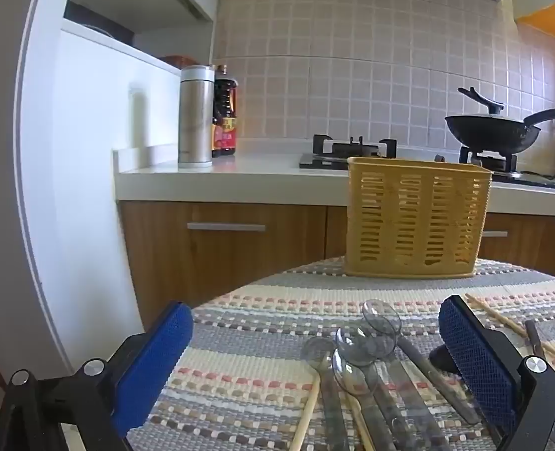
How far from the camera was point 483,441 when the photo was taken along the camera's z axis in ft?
0.429

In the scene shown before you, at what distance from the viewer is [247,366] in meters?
0.238

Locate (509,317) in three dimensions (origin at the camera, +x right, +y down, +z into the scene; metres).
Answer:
(0.249, 0.105, 0.253)

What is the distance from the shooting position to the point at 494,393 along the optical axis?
58mm

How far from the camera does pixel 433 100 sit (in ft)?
3.115

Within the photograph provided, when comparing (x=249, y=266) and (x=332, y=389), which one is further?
(x=249, y=266)

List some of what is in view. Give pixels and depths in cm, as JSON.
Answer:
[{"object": "yellow slotted basket", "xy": [417, 217], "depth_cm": 33.8}, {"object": "steel flask", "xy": [195, 115], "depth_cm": 54.7}]

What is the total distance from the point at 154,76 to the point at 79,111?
0.285 m

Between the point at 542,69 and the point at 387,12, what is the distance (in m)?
0.765

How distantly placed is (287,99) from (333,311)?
2.871ft

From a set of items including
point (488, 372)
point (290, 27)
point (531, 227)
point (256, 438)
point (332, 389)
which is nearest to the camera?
point (488, 372)

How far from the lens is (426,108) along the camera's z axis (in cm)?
96.3

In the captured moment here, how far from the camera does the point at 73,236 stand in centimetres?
40.5

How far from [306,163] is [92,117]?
43.0 centimetres

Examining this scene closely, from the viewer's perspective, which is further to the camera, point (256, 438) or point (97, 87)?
point (97, 87)

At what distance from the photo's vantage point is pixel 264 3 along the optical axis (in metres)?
0.908

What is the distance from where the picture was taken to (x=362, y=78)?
3.148 ft

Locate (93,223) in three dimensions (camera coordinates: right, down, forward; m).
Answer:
(-0.319, -0.001, 0.462)
